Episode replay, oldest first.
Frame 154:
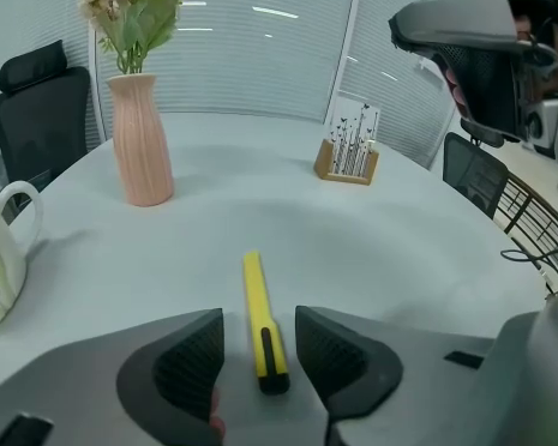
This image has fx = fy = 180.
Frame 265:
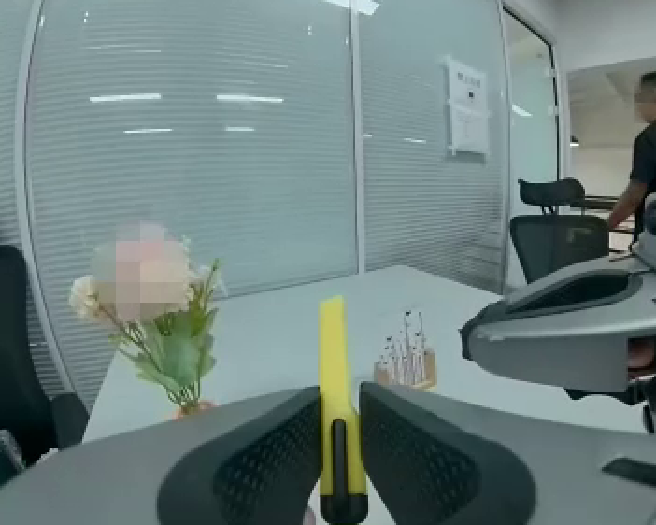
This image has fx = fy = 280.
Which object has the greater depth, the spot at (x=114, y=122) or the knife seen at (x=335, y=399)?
spot at (x=114, y=122)
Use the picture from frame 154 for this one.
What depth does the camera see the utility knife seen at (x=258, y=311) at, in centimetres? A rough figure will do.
11
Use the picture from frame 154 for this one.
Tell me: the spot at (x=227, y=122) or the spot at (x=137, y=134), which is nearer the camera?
spot at (x=137, y=134)
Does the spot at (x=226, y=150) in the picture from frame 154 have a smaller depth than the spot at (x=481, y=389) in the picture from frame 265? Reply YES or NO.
YES.
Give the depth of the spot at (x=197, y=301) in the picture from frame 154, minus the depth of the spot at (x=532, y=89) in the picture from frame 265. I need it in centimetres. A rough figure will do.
-145
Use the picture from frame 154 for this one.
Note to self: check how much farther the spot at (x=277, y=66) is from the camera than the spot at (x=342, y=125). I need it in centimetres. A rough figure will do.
35
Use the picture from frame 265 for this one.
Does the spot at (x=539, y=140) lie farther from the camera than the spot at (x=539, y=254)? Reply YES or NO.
YES.
